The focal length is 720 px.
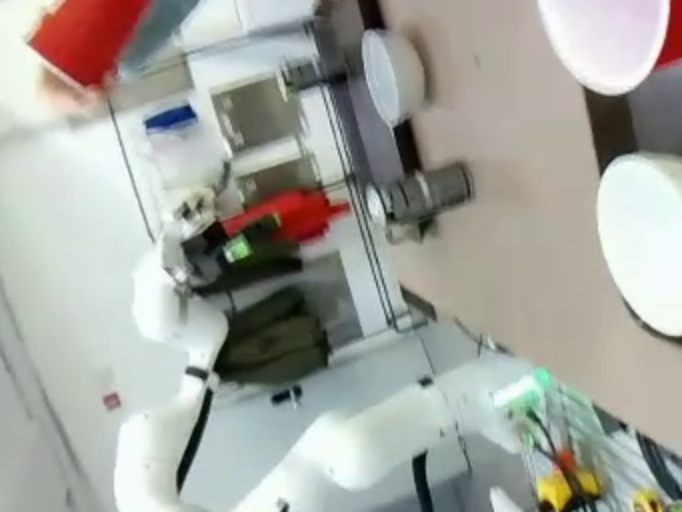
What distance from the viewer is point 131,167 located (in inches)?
167.62

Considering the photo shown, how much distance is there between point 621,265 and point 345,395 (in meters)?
4.576

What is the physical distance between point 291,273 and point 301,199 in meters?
0.542

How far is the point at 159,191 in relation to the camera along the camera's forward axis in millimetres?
4311

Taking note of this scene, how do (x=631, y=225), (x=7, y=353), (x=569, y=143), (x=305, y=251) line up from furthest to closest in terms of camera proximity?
(x=305, y=251), (x=7, y=353), (x=569, y=143), (x=631, y=225)

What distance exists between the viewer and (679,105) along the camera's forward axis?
423 mm

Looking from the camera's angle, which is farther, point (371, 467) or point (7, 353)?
point (7, 353)

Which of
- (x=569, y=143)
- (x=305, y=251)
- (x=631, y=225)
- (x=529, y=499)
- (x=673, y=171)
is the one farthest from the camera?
(x=305, y=251)

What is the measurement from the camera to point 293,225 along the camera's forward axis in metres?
4.433

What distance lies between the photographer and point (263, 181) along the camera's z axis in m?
4.381

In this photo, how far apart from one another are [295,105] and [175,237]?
10.791 feet

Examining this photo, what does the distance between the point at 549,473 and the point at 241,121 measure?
3511 mm

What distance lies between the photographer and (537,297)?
29.48 inches

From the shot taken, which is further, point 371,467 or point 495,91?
point 371,467

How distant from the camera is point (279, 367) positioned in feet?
15.053

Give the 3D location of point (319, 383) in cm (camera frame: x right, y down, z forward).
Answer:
(-15.9, 85.8, 488.2)

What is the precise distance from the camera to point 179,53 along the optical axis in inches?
167.14

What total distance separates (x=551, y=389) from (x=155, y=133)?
3580 millimetres

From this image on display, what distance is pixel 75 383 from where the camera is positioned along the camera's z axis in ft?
14.447

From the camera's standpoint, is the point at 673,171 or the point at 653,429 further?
the point at 653,429

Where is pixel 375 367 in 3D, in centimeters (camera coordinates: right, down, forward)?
(22.8, 76.1, 494.5)

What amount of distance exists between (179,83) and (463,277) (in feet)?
12.010

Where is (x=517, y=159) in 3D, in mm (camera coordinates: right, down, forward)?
(171, -98, 697)
